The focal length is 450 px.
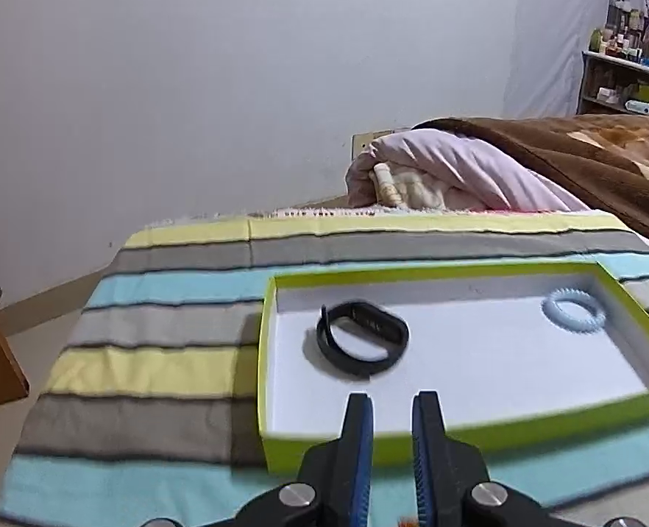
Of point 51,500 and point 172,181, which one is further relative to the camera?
point 172,181

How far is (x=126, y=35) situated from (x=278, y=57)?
45.6cm

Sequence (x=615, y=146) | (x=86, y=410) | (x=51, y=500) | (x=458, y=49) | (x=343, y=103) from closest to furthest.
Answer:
(x=51, y=500), (x=86, y=410), (x=615, y=146), (x=343, y=103), (x=458, y=49)

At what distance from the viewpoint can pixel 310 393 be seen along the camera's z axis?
276 millimetres

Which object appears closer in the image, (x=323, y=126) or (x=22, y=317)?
(x=22, y=317)

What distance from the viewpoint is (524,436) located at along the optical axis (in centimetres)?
22.1

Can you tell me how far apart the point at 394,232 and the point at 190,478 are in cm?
31.2

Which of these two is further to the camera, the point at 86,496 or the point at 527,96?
the point at 527,96

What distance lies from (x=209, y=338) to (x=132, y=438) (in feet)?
0.330

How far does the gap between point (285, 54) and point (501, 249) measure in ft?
3.505

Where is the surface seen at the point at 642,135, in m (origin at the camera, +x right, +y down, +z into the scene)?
(0.846, -0.366, 0.971)

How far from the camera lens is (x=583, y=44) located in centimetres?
194.1

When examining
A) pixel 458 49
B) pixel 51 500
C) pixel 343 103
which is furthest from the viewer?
pixel 458 49

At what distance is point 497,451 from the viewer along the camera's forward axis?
0.747 feet

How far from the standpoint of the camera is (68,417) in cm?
25.2

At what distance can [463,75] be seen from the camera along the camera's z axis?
5.346ft

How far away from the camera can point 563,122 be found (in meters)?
0.896

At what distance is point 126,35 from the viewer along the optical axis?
3.255 ft

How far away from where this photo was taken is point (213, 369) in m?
0.296

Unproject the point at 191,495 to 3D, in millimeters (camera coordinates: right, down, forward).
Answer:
(-74, 121, 211)

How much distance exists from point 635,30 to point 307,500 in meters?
2.890

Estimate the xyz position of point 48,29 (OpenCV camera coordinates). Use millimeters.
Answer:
(-714, -584, 870)

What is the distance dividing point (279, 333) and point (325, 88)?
3.963 feet
